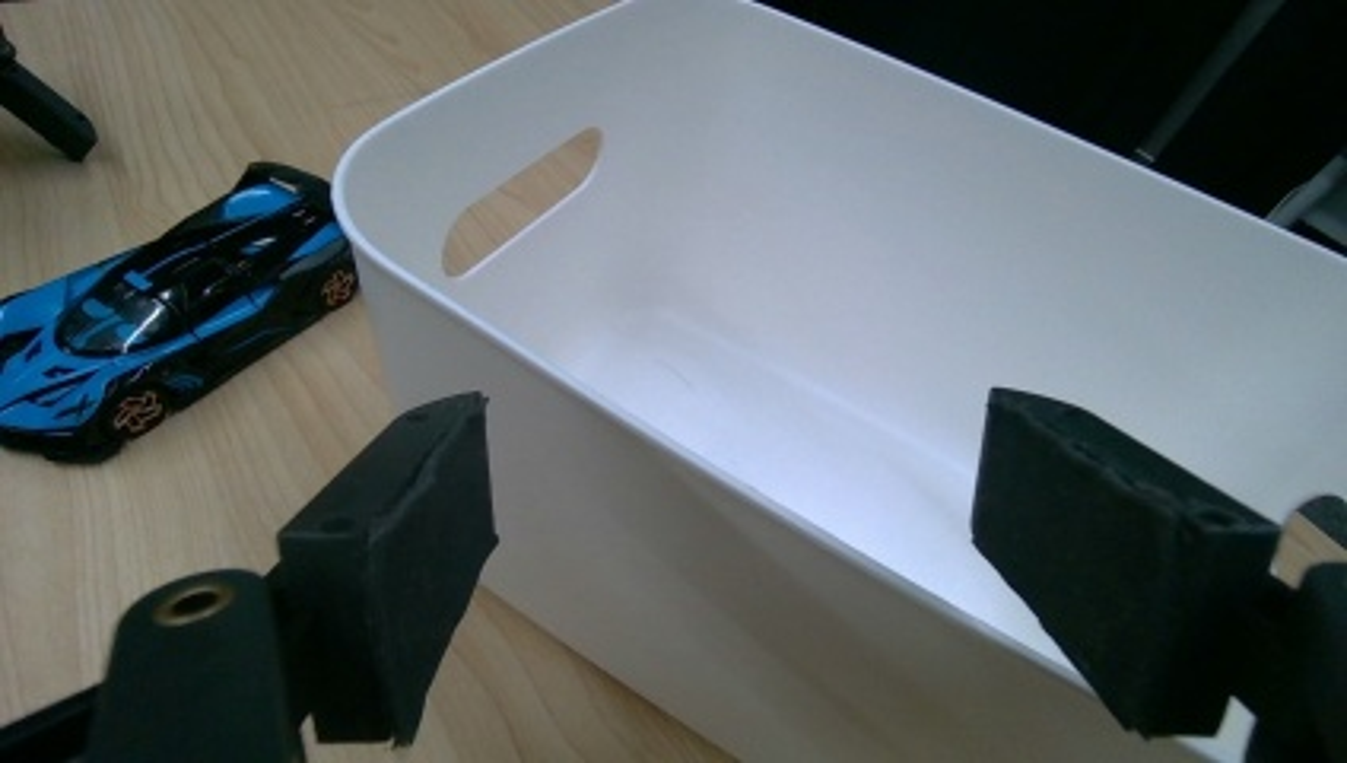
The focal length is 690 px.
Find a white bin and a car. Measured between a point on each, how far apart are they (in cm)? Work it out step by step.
White bin: at (840, 249), depth ~ 29.4 cm
Car: at (131, 332), depth ~ 25.3 cm
Difference in the image plane ~ 27.4 cm
Depth difference = 29.4 - 25.3 = 4.1 cm
Total distance = sqrt(difference in the image plane**2 + depth difference**2) = sqrt(27.4**2 + 4.1**2) = 27.7 cm
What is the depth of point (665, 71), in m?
0.261
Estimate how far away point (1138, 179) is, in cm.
22.2
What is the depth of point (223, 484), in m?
0.249
